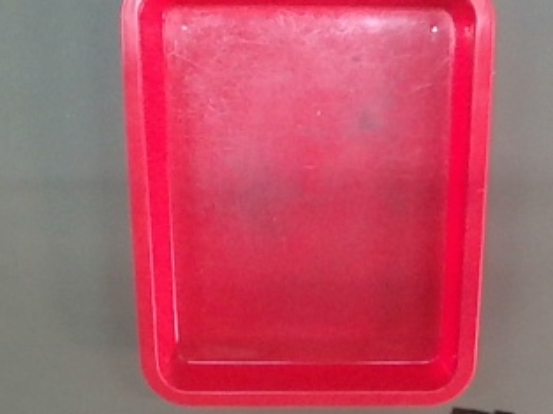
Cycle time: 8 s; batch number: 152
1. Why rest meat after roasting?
Resting lets the juices settle so that less is lost when the meat is cut.
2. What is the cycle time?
The cycle time is 8 s.
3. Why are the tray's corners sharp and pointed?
They aren't; the tray's corners are rounded.
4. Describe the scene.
An empty red tray with rounded corners and raised edges sits on a plain grey surface. Its base has light scratches and a few darker smudges. A bit of something dark shows at the bottom right edge of the photo.
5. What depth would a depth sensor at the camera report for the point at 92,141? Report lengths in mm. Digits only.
542
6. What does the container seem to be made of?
Plastic, by the look of it
